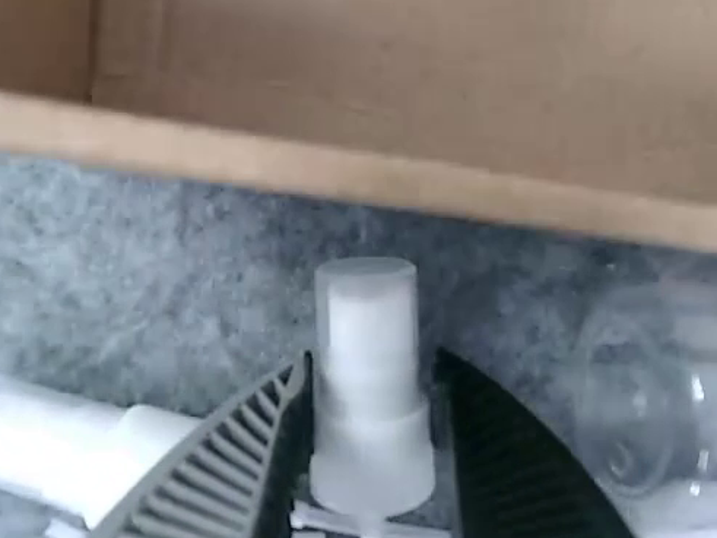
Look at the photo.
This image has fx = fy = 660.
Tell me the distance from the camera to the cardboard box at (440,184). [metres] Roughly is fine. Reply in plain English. It's about 0.07 meters away.
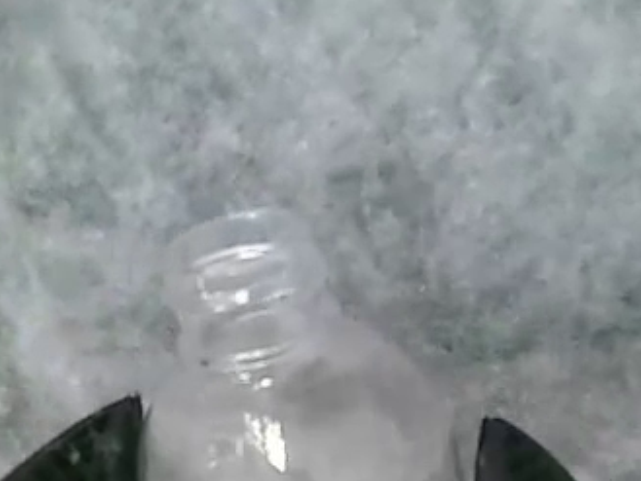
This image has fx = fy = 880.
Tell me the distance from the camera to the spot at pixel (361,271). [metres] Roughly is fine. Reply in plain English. It's about 0.13 meters away.
